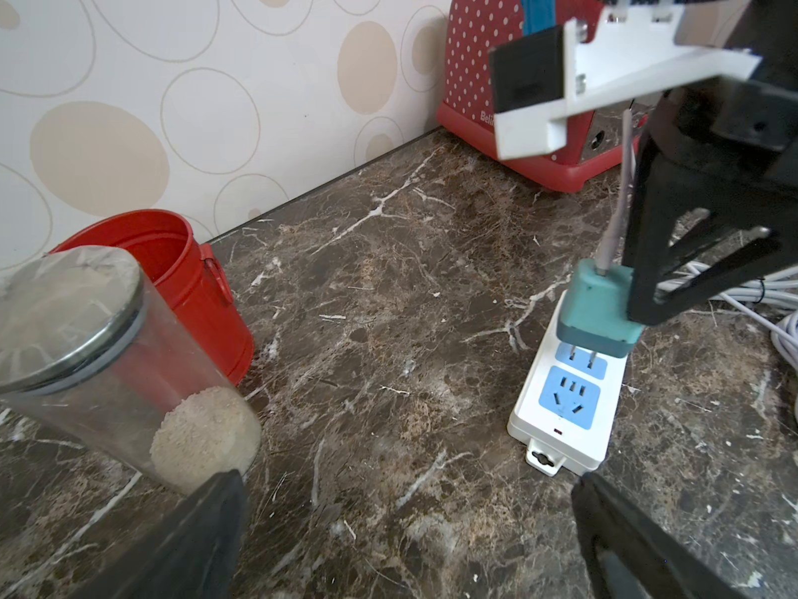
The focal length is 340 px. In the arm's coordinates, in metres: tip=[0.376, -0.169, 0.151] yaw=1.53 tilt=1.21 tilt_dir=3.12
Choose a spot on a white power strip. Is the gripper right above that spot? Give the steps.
White power strip: pixel (564, 413)
Where the gripper would land: (420, 561)
Error right in the picture ≈ 0.099 m
Error up in the picture ≈ 0.070 m
Picture right, in the arm's axes = (cos(yaw), sin(yaw)) = (cos(1.53), sin(1.53)) = (0.041, 0.999)
Picture up, in the arm's axes = (-sin(yaw), cos(yaw)) = (-0.999, 0.041)
Move = error right × picture right + error up × picture up = 0.099 × (0.041, 0.999) + 0.070 × (-0.999, 0.041) = (-0.066, 0.102) m
Target = tip + move = (0.376, -0.169) + (-0.066, 0.102) = (0.310, -0.067) m
Length of the move = √((-0.066)² + 0.102²) = 0.121 m
Lined up (within 0.02 m)? 0.121 ≥ 0.02, so no
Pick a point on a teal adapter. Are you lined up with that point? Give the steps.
Teal adapter: pixel (594, 325)
Where the gripper would land: (420, 561)
Error right in the picture ≈ 0.108 m
Error up in the picture ≈ 0.094 m
Picture right, in the arm's axes = (cos(yaw), sin(yaw)) = (cos(1.53), sin(1.53)) = (0.041, 0.999)
Picture up, in the arm's axes = (-sin(yaw), cos(yaw)) = (-0.999, 0.041)
Move = error right × picture right + error up × picture up = 0.108 × (0.041, 0.999) + 0.094 × (-0.999, 0.041) = (-0.089, 0.112) m
Target = tip + move = (0.376, -0.169) + (-0.089, 0.112) = (0.287, -0.057) m
Length of the move = √((-0.089)² + 0.112²) = 0.143 m
Lined up (within 0.02 m)? 0.143 ≥ 0.02, so no
